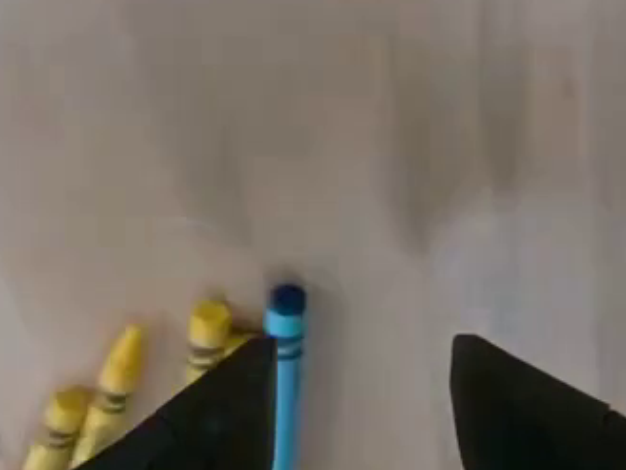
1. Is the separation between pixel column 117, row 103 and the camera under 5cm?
no
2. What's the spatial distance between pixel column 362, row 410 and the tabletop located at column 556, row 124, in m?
0.076m
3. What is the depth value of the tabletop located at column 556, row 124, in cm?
11.2cm
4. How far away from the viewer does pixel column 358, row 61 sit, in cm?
11.0cm
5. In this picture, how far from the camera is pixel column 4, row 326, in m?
0.140m
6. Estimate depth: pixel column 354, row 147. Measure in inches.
4.6in
